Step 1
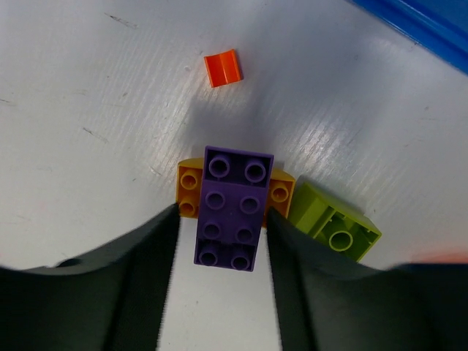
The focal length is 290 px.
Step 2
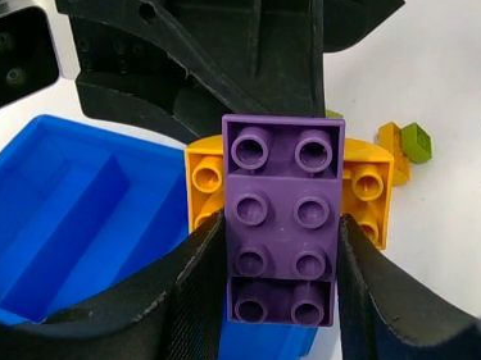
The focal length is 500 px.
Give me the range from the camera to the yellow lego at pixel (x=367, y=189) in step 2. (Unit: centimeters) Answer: about 15.3 cm
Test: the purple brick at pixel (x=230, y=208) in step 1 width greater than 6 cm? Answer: no
